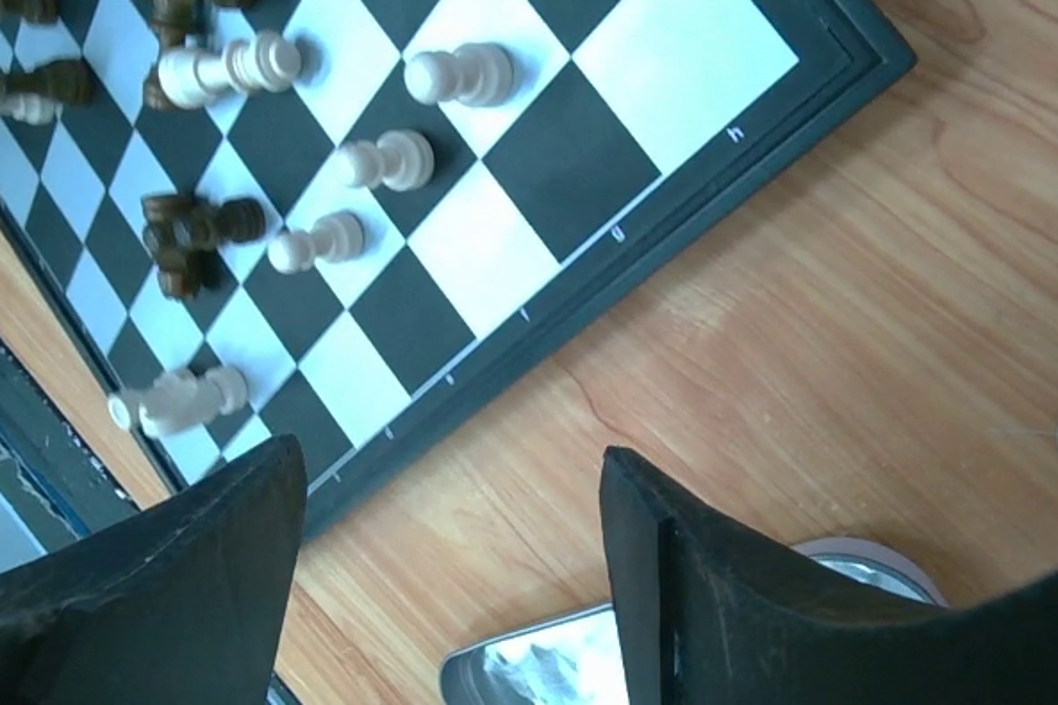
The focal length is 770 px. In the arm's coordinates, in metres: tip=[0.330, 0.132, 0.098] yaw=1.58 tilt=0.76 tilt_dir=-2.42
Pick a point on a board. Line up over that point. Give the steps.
Board: pixel (700, 49)
Spot straight below the gripper: (620, 343)
Gap right in the image: about 0.025 m
Gap up in the image: about 0.076 m
Image right, in the arm's axes = (cos(yaw), sin(yaw)) = (cos(1.58), sin(1.58)) = (-0.009, 1.000)
Image up, in the arm's axes = (-sin(yaw), cos(yaw)) = (-1.000, -0.009)
Move = gap right * image right + gap up * image up = 0.025 * (-0.009, 1.000) + 0.076 * (-1.000, -0.009) = (-0.076, 0.024) m
Target = tip + move = (0.330, 0.132) + (-0.076, 0.024) = (0.254, 0.156) m
Distance to move = sqrt((-0.076)^2 + 0.024^2) = 0.080 m
Lined up already (within 0.02 m)? 0.080 >= 0.02, so no
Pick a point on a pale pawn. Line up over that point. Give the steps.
Pale pawn: pixel (332, 243)
Spot straight below the gripper: (620, 343)
Gap right in the image: about -0.080 m
Gap up in the image: about 0.026 m
Image right, in the arm's axes = (cos(yaw), sin(yaw)) = (cos(1.58), sin(1.58)) = (-0.009, 1.000)
Image up, in the arm's axes = (-sin(yaw), cos(yaw)) = (-1.000, -0.009)
Move = gap right * image right + gap up * image up = -0.080 * (-0.009, 1.000) + 0.026 * (-1.000, -0.009) = (-0.025, -0.080) m
Target = tip + move = (0.330, 0.132) + (-0.025, -0.080) = (0.305, 0.052) m
Distance to move = sqrt((-0.025)^2 + (-0.080)^2) = 0.084 m
Lined up already (within 0.02 m)? 0.084 >= 0.02, so no
